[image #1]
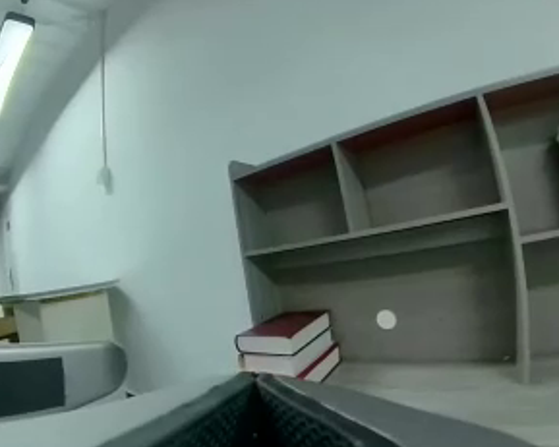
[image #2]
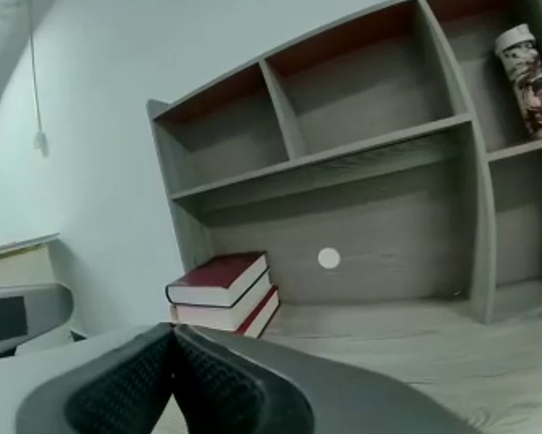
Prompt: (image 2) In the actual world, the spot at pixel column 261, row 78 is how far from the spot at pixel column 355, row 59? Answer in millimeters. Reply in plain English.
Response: distance from the spot at pixel column 261, row 78 to the spot at pixel column 355, row 59 is roughly 204 mm

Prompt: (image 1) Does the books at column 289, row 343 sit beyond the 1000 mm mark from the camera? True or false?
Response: false

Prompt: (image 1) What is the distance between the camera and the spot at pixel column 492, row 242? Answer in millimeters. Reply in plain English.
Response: The spot at pixel column 492, row 242 has a depth from the camera of 554 mm.

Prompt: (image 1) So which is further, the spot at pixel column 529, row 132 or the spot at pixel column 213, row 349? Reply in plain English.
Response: Depth comparison of the spot at pixel column 529, row 132 and the spot at pixel column 213, row 349: the farther is the spot at pixel column 213, row 349.

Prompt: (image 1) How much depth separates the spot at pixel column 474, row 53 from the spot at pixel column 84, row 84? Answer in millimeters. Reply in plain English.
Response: From the viewpoint, the spot at pixel column 84, row 84 is farther than the spot at pixel column 474, row 53 by approximately 1059 mm.

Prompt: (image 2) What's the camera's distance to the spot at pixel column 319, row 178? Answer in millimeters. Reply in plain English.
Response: In camera coordinates, the spot at pixel column 319, row 178 has a depth of 543 mm.

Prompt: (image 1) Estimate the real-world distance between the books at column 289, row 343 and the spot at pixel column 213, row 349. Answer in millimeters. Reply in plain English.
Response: From the books at column 289, row 343 to the spot at pixel column 213, row 349 it is 547 mm.

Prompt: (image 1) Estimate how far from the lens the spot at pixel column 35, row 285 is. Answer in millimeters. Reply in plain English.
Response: Looking through the camera, the spot at pixel column 35, row 285 is about 2309 mm away.

